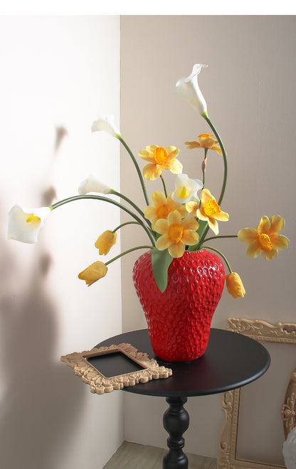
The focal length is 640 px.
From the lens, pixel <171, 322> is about 6 ft away.
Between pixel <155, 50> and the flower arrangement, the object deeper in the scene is pixel <155, 50>.
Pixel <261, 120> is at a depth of 7 ft.
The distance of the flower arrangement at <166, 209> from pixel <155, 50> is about 3 ft.
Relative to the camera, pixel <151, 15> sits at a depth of 7 ft.
